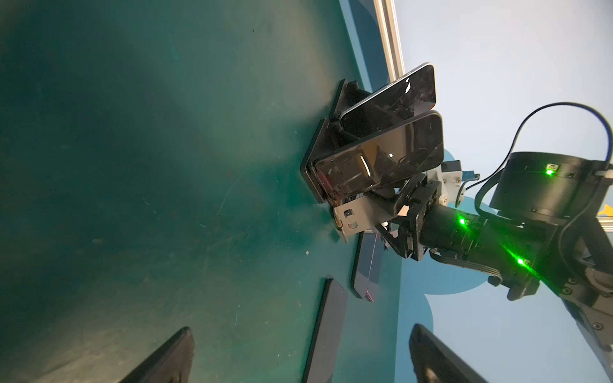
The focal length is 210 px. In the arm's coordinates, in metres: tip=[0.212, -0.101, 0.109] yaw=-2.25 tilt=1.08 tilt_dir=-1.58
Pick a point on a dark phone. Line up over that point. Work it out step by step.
Dark phone: at (399, 152)
Spot straight below the gripper: (182, 297)
Offset right in the image ~ 0.171 m
Offset up in the image ~ 0.124 m
Image right, in the arm's axes = (cos(yaw), sin(yaw)) = (cos(-2.25), sin(-2.25)) = (-0.628, -0.778)
Image up, in the arm's axes = (-sin(yaw), cos(yaw)) = (0.778, -0.628)
Move = offset right * image right + offset up * image up = 0.171 * (-0.628, -0.778) + 0.124 * (0.778, -0.628) = (-0.011, -0.211) m
Target = tip + move = (0.212, -0.101) + (-0.011, -0.211) = (0.201, -0.312) m
Length of the move = sqrt((-0.011)**2 + (-0.211)**2) = 0.211 m
Lined up before the move (within 0.02 m)? 0.211 >= 0.02, so no
